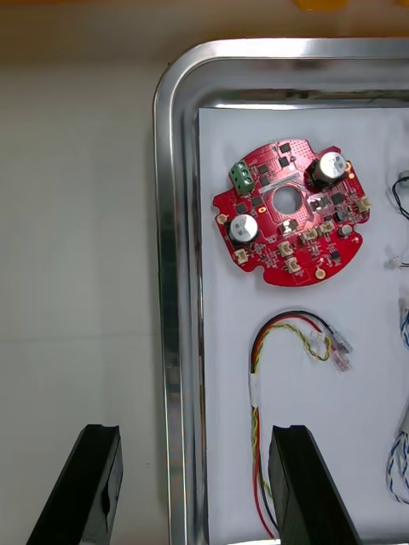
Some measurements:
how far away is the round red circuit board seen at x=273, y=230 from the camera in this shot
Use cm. I'd estimate 20.6cm.
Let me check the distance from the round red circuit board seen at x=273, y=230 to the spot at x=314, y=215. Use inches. They're about 1.1in apart.
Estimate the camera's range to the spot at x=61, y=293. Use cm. Looks like 21.9cm.
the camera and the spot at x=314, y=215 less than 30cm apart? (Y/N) Y
